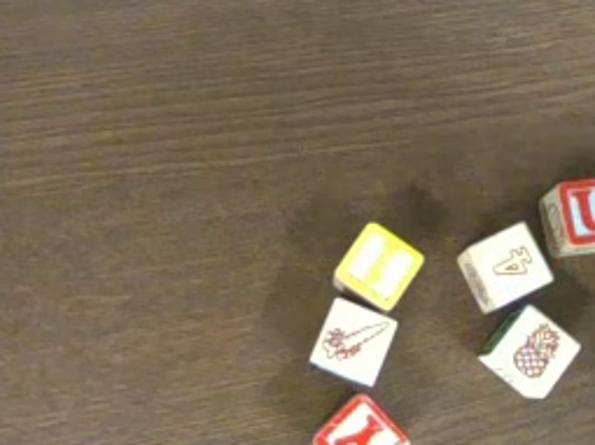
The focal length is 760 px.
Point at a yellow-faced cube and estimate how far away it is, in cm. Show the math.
Pixel: (383, 259)
Opposite edges: (359, 296), (398, 238)
Apparent size = sqrt((398 - 359)**2 + (296 - 238)**2) = 70 px
Actual size ~ 3.1 cm
Depth = focal length * actual size / apparent size = 760 * 3.1 / 70 = 33.7 cm
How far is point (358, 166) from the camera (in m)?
0.379
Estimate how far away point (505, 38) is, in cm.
40.0
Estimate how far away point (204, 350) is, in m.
0.355
